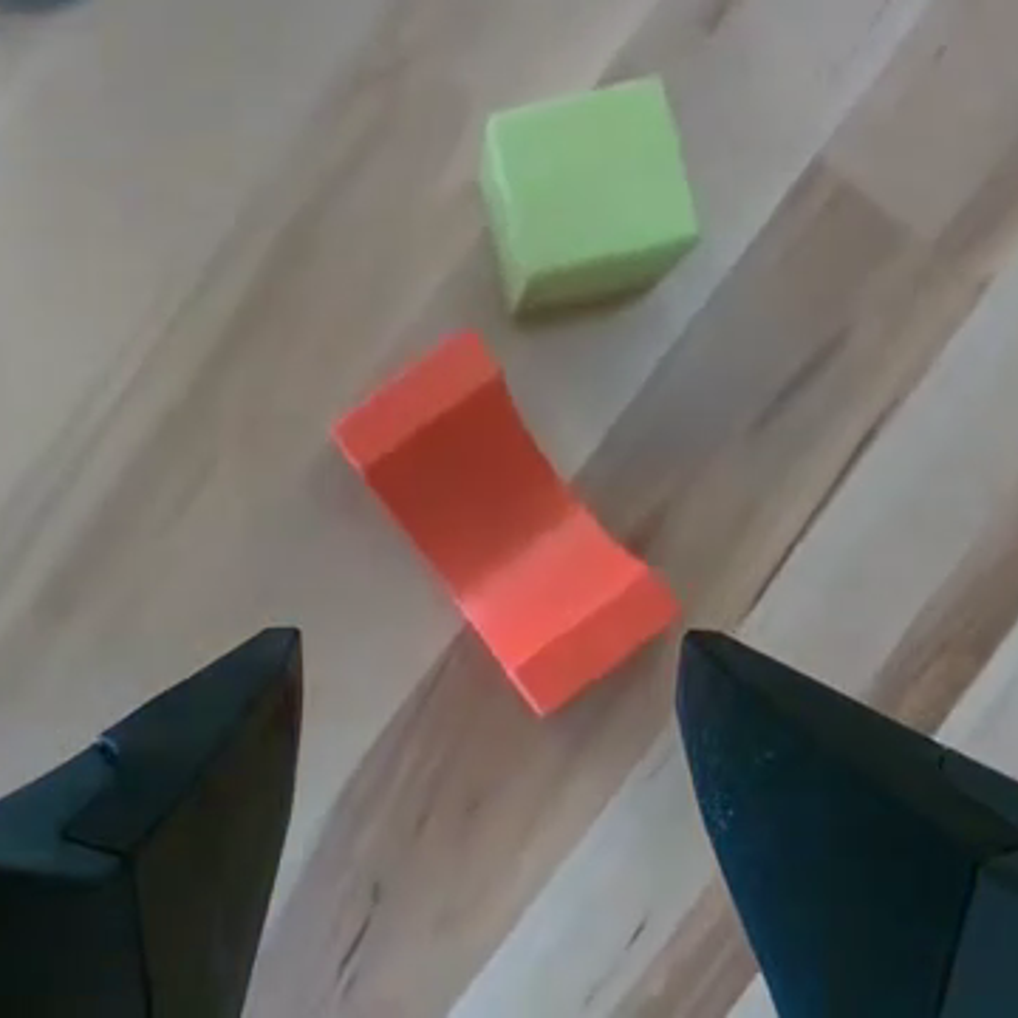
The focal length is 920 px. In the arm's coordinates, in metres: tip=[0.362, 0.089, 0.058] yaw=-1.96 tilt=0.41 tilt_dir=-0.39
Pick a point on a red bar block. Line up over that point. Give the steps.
Red bar block: pixel (564, 598)
Spot straight below the gripper: (480, 641)
Error right in the picture ≈ 0.015 m
Error up in the picture ≈ 0.008 m
Picture right, in the arm's axes = (cos(yaw), sin(yaw)) = (cos(-1.96), sin(-1.96)) = (-0.379, -0.925)
Picture up, in the arm's axes = (-sin(yaw), cos(yaw)) = (0.925, -0.379)
Move = error right × picture right + error up × picture up = 0.015 × (-0.379, -0.925) + 0.008 × (0.925, -0.379) = (0.002, -0.017) m
New position = tip + move = (0.362, 0.089) + (0.002, -0.017) = (0.364, 0.072) m
Distance to move = √(0.002² + (-0.017)²) = 0.017 m
Lined up before moving (within 0.02 m)? 0.017 < 0.02, so yes
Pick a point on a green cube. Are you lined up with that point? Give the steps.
Green cube: pixel (581, 179)
Spot straight below the gripper: (480, 641)
Error right in the picture ≈ 0.018 m
Error up in the picture ≈ 0.079 m
Picture right, in the arm's axes = (cos(yaw), sin(yaw)) = (cos(-1.96), sin(-1.96)) = (-0.379, -0.925)
Picture up, in the arm's axes = (-sin(yaw), cos(yaw)) = (0.925, -0.379)
Move = error right × picture right + error up × picture up = 0.018 × (-0.379, -0.925) + 0.079 × (0.925, -0.379) = (0.066, -0.047) m
New position = tip + move = (0.362, 0.089) + (0.066, -0.047) = (0.428, 0.042) m
Distance to move = √(0.066² + (-0.047)²) = 0.081 m
Lined up (within 0.02 m)? 0.081 ≥ 0.02, so no
